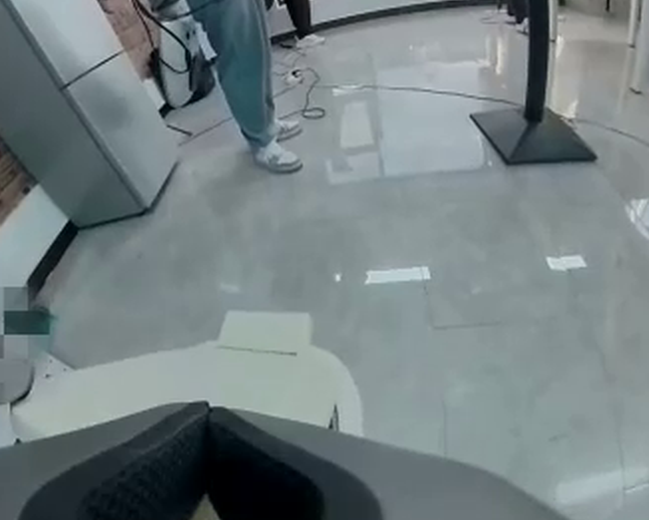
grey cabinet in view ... YES
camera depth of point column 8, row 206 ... 87.0 centimeters
